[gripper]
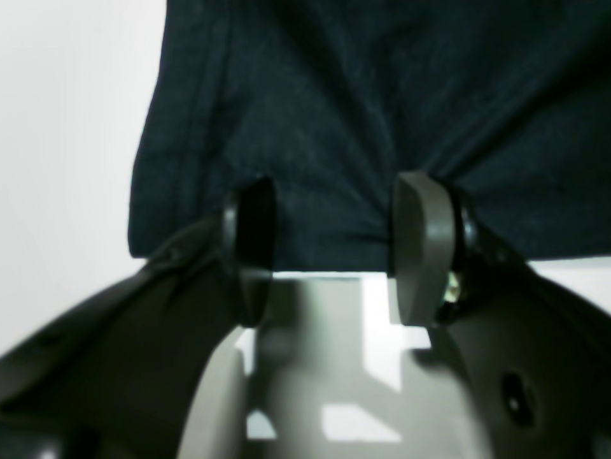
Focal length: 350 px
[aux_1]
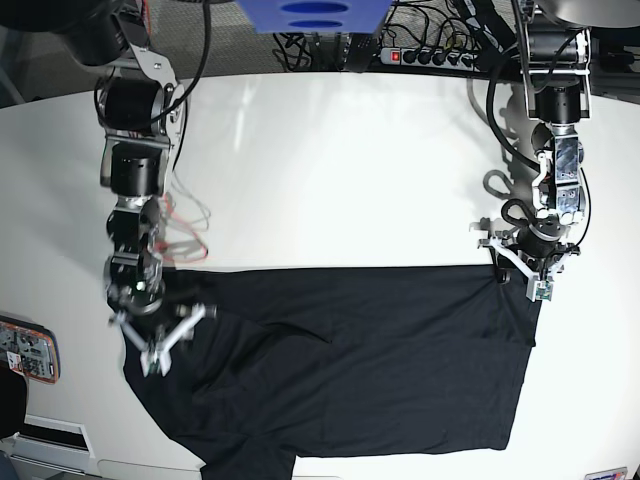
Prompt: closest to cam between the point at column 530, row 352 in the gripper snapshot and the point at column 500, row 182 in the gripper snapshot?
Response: The point at column 530, row 352 in the gripper snapshot

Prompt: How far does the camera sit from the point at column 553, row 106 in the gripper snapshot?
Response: Around 4.6 inches

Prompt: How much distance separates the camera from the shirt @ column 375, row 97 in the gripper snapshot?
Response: Around 5.1 inches

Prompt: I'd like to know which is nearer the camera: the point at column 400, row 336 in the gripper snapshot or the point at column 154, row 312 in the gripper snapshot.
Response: The point at column 154, row 312 in the gripper snapshot

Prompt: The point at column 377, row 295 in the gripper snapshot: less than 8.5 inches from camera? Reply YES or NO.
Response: YES

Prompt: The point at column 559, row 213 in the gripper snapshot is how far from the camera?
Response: Around 4.4 inches

